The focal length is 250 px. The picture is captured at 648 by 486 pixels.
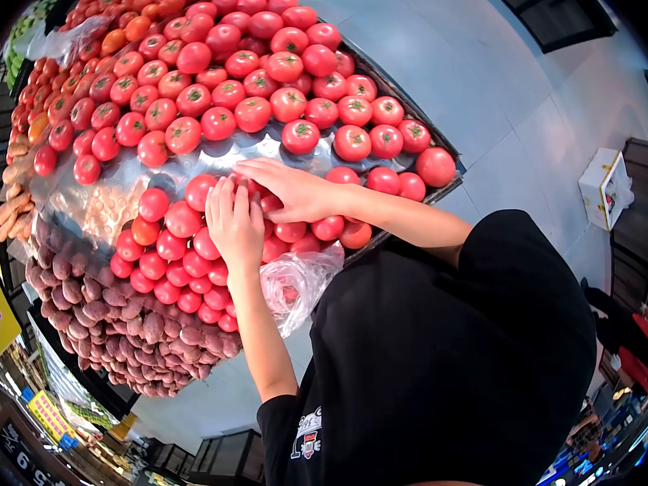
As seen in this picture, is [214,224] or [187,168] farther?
[187,168]

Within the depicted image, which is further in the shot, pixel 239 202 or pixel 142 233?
pixel 142 233

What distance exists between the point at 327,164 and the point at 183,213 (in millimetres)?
291

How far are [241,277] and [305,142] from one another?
258 millimetres

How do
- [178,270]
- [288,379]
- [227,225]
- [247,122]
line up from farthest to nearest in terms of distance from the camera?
[178,270]
[288,379]
[247,122]
[227,225]

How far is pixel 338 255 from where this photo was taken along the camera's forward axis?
0.559m

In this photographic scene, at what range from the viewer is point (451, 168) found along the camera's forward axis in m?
0.475

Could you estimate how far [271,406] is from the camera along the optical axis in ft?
1.159

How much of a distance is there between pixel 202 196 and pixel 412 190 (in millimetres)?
421

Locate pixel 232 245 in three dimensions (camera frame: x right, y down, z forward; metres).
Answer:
(-0.139, 0.003, 0.362)

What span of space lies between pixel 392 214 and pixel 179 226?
1.234ft

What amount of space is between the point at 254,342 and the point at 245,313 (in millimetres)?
56

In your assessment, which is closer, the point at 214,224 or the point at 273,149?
the point at 214,224

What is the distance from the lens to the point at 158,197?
1.271ft

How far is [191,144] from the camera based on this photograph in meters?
0.359

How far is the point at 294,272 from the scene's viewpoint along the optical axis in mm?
457

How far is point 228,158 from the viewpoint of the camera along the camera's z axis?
0.422 m

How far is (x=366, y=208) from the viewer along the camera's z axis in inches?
14.74

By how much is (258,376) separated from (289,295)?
0.230m

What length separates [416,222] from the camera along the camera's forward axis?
1.235 ft

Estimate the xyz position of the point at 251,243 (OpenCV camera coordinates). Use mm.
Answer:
(-113, 0, 375)

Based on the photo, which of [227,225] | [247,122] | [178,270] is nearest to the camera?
[227,225]

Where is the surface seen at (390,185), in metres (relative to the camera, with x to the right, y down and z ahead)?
(0.133, -0.115, 0.477)
